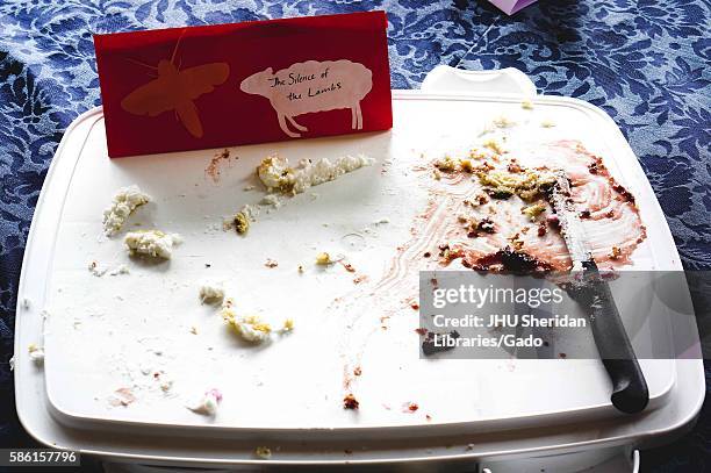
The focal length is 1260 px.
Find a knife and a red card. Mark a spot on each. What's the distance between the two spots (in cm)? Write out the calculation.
Knife: at (598, 306), depth ≈ 83.2 cm
Red card: at (243, 84), depth ≈ 93.8 cm
Difference in the image plane ≈ 29.1 cm
Depth difference = 93.8 − 83.2 = 10.6 cm
Total distance = √(difference in the image plane² + depth difference²) = √(29.1² + 10.6²) = 31.0 cm
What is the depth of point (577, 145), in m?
0.961
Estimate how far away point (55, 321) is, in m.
0.839
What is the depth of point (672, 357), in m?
0.824
